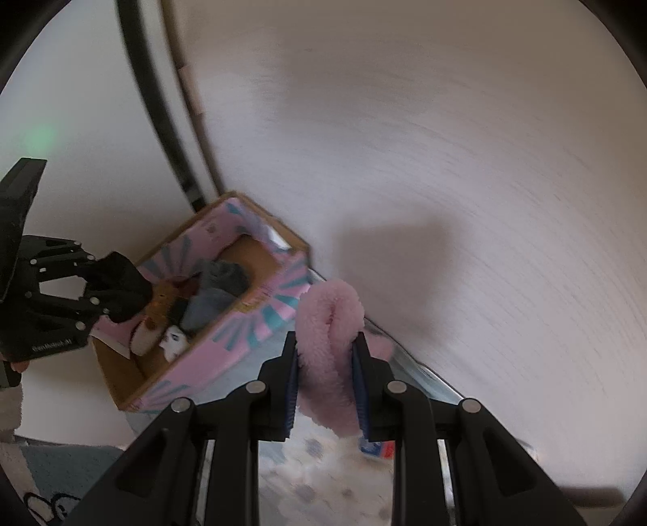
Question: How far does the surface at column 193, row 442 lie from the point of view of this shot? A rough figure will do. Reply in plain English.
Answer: The camera depth at the surface at column 193, row 442 is 0.06 m.

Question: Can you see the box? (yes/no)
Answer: Yes.

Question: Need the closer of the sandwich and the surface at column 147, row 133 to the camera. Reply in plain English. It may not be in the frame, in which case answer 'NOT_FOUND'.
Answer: NOT_FOUND

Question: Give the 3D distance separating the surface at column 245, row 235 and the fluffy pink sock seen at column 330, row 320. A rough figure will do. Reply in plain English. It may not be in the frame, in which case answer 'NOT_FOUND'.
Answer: The surface at column 245, row 235 and the fluffy pink sock seen at column 330, row 320 are 0.33 m apart.

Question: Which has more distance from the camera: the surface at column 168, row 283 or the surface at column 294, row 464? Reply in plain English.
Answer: Between the surface at column 294, row 464 and the surface at column 168, row 283, the one lying at greater depth is the surface at column 168, row 283.

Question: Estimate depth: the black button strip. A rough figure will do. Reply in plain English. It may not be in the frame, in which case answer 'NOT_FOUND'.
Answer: NOT_FOUND

